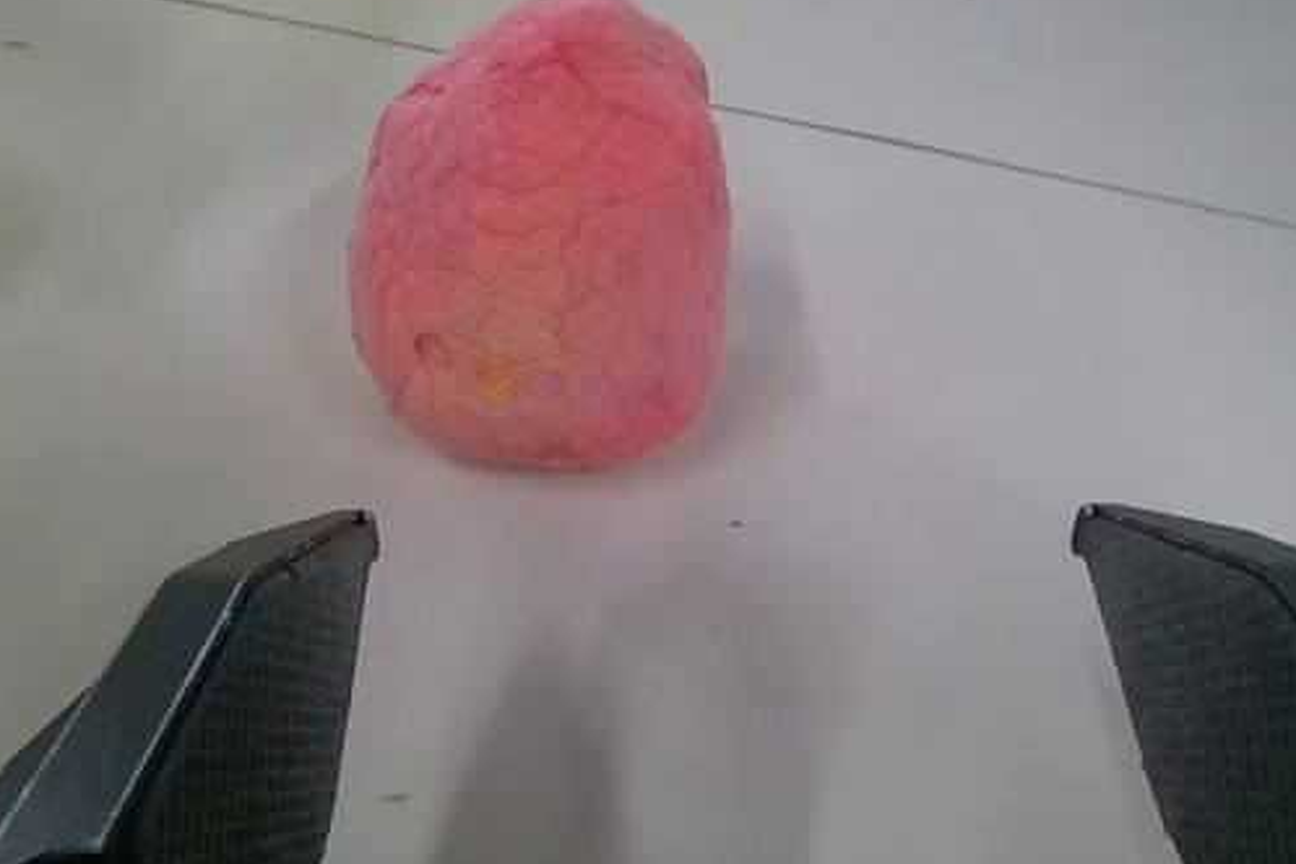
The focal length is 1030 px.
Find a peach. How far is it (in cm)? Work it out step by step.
Position in the image: (545, 266)
Endpoints: (355, 229), (729, 229)
Span in pixels = 729 - 355 = 374 px
Physical span ~ 5.4 cm
Distance from the camera = focal length * physical span / span in pixels = 1030 * 5.4 / 374 = 14.9 cm
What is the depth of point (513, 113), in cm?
13.5
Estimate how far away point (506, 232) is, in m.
0.136
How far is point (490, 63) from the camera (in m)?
0.138
